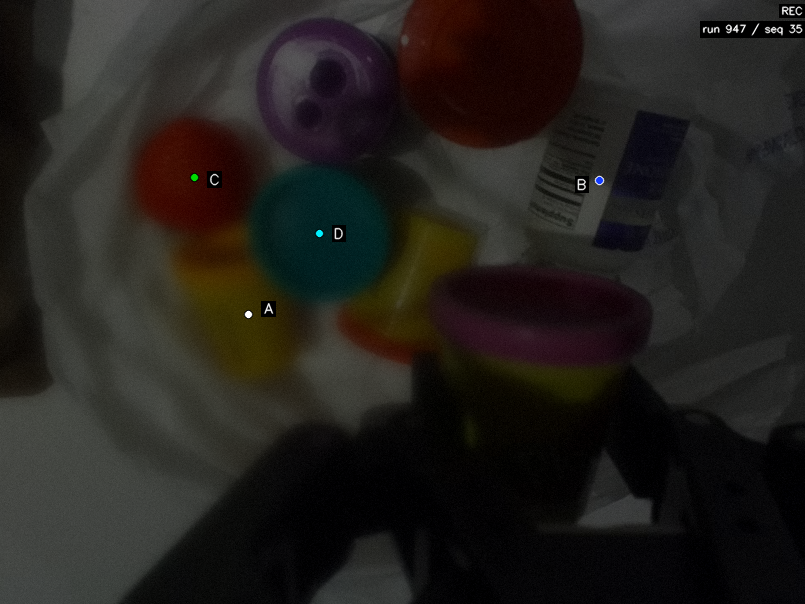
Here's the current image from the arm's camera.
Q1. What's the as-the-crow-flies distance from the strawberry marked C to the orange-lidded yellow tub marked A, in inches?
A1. ~2.2in

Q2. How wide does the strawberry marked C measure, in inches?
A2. I'd estimate 1.7in.

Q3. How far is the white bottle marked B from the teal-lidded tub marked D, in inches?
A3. Just about 3.9in.

